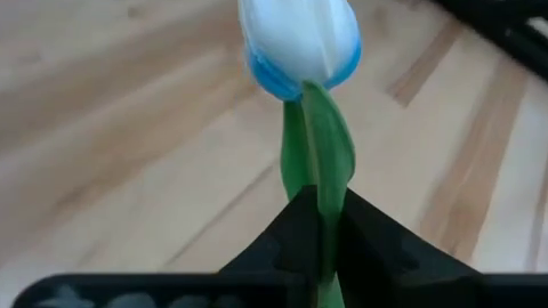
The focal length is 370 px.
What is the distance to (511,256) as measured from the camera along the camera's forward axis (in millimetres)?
243

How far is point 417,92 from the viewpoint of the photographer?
32.3 centimetres

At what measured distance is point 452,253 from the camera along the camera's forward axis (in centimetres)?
23.0

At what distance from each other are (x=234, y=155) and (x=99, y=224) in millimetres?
80

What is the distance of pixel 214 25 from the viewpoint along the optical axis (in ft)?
0.94

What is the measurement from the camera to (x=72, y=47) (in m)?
0.23

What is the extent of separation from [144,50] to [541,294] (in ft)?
0.84

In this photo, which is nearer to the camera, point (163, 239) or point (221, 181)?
point (163, 239)

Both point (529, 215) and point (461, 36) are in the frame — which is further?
point (461, 36)

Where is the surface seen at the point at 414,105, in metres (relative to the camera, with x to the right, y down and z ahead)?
(0.121, -0.042, 0.310)

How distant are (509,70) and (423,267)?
448 mm

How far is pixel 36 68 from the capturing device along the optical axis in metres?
0.21

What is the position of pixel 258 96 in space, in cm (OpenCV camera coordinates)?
(-1.0, -4.0, 25.7)

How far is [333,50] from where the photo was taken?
88 millimetres

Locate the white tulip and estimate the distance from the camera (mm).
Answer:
(298, 14), 87 mm

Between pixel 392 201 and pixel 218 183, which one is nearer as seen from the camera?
pixel 218 183

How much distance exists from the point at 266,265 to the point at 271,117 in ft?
0.63

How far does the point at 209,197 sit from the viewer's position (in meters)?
0.20
